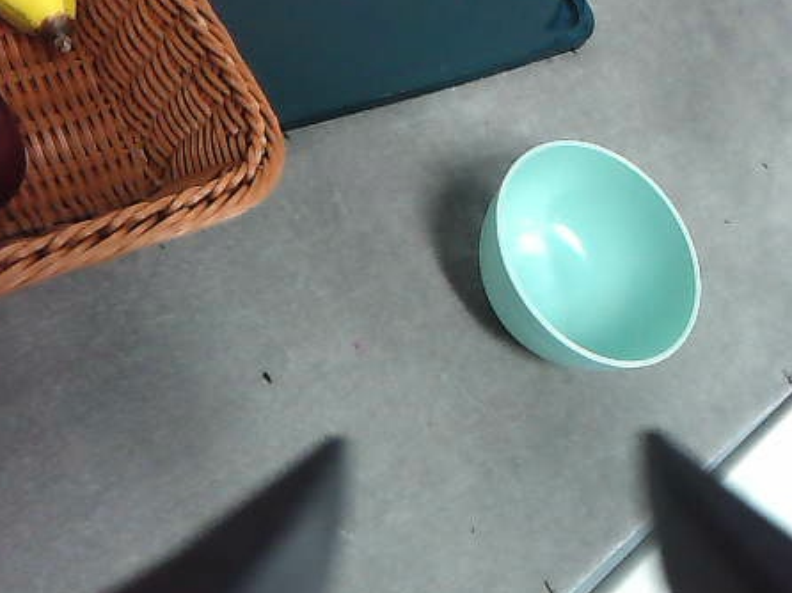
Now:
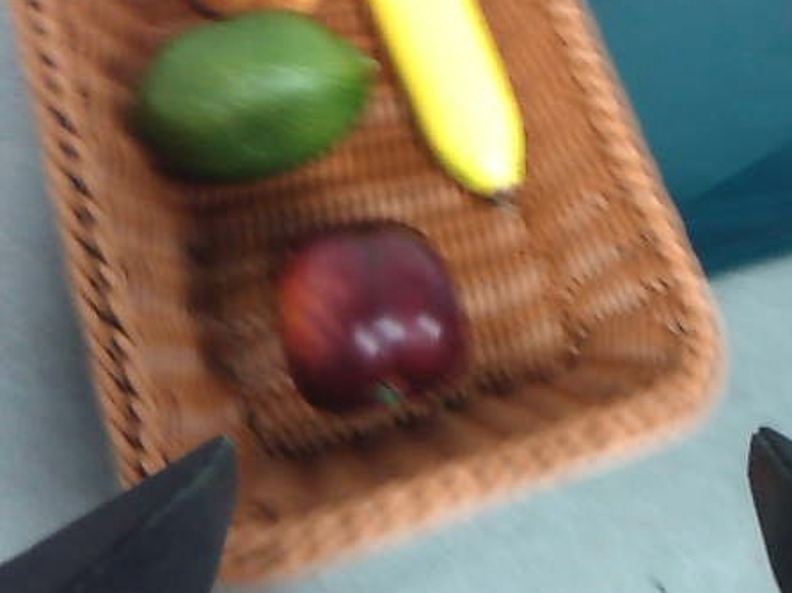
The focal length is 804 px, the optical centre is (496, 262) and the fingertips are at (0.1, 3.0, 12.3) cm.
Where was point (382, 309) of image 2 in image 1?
out of view
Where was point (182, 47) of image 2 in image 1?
out of view
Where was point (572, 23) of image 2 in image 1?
out of view
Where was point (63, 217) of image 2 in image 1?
out of view
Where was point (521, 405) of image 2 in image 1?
[94, 217]
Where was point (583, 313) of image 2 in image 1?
[158, 142]
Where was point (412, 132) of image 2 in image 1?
out of view
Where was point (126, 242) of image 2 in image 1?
out of view
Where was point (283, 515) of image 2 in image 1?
out of view
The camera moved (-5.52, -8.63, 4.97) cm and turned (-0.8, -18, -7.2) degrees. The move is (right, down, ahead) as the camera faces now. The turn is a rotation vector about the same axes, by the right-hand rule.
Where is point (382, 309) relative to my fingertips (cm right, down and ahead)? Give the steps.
Match in image 1: out of view, so can't triangulate
Depth by eye ≈ 25.4 cm
Right of the camera = (x − centre x) × depth ÷ focal length = (382 − 496) × 25.4 ÷ 804 = -3.6 cm
Down from the camera = (y − centre y) × depth ÷ focal length = (309 − 262) × 25.4 ÷ 804 = 1.5 cm
Offset = (right, down, depth) − fingertips = (-3.6, 1.5, 25.4) − (0.1, 3.0, 12.3) = (-3.7, -1.5, 13.1) cm
Is that point where the fingertips would close? no
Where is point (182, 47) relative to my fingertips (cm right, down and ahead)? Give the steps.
Match in image 1: out of view, so can't triangulate
Depth by eye ≈ 27.0 cm
Right of the camera = (x − centre x) × depth ÷ focal length = (182 − 496) × 27.0 ÷ 804 = -10.5 cm
Down from the camera = (y − centre y) × depth ÷ focal length = (47 − 262) × 27.0 ÷ 804 = -7.2 cm
Offset = (right, down, depth) − fingertips = (-10.5, -7.2, 27.0) − (0.1, 3.0, 12.3) = (-10.6, -10.2, 14.7) cm
Is that point where the fingertips would close? no
